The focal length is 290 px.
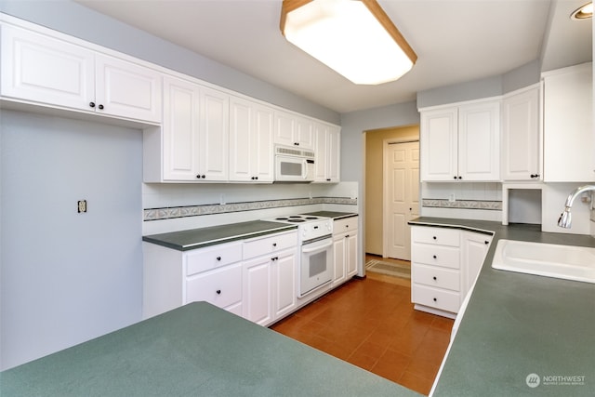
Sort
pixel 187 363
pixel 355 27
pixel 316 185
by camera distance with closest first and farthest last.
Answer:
pixel 187 363 → pixel 355 27 → pixel 316 185

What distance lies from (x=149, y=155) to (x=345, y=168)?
2.76m

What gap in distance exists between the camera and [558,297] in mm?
1064

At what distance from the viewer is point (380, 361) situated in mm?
2229

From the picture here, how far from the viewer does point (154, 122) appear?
2.15m

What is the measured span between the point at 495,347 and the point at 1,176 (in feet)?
8.19

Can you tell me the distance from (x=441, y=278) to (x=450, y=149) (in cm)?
140

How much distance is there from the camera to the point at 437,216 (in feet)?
11.5

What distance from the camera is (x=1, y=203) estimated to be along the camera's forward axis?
5.56 feet

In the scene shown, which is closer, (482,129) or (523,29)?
(523,29)

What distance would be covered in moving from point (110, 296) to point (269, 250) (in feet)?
4.24

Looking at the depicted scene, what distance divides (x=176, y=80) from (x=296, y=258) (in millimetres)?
1976

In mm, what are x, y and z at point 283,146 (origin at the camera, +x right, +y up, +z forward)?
(-165, 595, 3287)

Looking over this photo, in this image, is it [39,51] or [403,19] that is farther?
[403,19]

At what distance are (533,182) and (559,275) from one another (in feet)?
5.57

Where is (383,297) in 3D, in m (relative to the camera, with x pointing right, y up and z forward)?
(1.05, -1.20, 3.52)

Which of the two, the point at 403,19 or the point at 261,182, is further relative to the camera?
the point at 261,182

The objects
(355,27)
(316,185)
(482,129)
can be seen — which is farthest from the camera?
(316,185)

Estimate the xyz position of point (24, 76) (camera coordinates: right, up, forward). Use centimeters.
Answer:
(-148, 66, 156)

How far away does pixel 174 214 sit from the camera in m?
2.56

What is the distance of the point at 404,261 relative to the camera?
5.06 metres

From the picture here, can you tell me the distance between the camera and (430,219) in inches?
129

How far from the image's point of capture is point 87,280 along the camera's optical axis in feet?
6.81
